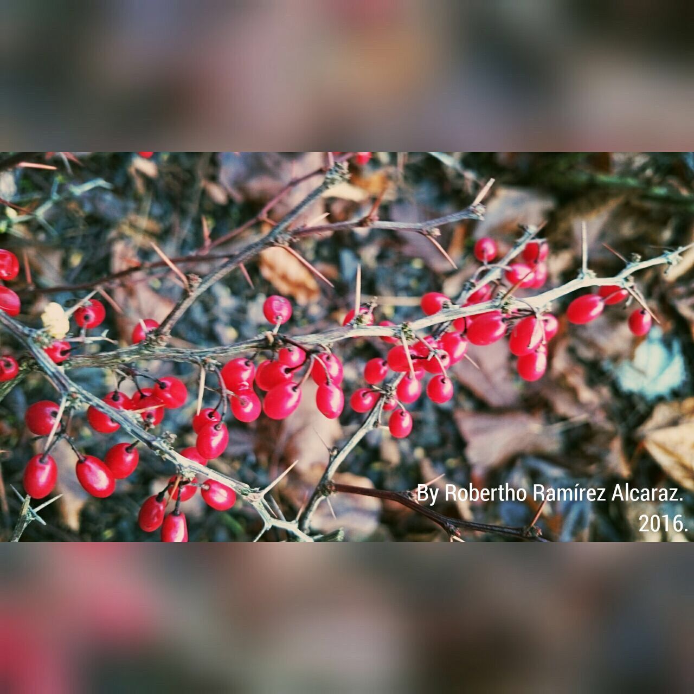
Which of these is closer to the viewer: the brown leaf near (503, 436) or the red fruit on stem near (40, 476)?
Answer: The red fruit on stem.
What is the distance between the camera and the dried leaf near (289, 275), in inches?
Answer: 8.1 inches.
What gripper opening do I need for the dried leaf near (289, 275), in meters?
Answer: 0.009 meters.
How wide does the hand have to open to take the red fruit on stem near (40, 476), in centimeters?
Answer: 0.7 centimeters.
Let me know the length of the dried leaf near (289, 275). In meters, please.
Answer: 0.019 meters.
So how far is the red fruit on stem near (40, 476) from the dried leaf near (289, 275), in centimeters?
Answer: 7.7 centimeters.
